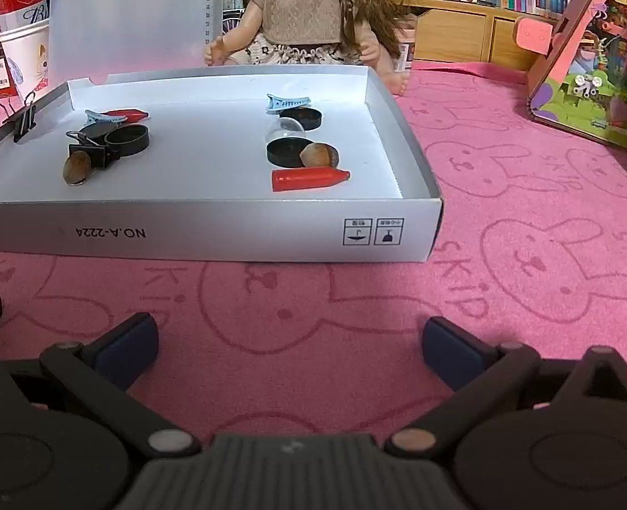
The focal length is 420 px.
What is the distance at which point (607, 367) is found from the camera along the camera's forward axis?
73 mm

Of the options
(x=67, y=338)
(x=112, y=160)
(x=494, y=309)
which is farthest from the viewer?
(x=112, y=160)

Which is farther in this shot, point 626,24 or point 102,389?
point 626,24

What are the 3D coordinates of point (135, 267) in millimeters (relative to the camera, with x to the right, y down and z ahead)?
(-85, 7, 187)

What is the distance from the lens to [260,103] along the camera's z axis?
13.64 inches

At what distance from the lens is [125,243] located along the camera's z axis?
0.184m

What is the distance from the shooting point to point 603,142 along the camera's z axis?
1.076 feet

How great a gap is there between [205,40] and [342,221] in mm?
333

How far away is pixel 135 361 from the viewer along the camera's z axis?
0.113 meters

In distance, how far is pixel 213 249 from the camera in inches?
7.40

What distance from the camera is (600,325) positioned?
16.4 cm

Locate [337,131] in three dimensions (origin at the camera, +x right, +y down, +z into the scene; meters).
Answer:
(0.019, -0.093, 0.306)

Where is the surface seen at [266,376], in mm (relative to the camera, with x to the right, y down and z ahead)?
(-17, 45, 149)

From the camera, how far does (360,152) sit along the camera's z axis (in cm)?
28.1

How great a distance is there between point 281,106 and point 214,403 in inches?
10.08

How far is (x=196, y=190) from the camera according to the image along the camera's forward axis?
0.240 meters

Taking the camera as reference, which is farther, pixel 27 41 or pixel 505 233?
pixel 27 41

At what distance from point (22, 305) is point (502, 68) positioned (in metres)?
0.558

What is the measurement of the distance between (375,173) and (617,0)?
30.2 cm

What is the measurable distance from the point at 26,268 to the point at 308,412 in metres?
0.161

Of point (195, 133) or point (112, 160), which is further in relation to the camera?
point (195, 133)

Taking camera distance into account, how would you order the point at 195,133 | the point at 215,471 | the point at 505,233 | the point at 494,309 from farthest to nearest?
the point at 195,133
the point at 505,233
the point at 494,309
the point at 215,471

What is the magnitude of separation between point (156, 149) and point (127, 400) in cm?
25.1
